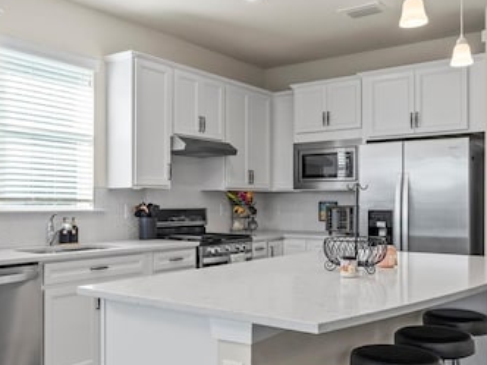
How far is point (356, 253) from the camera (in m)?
2.480
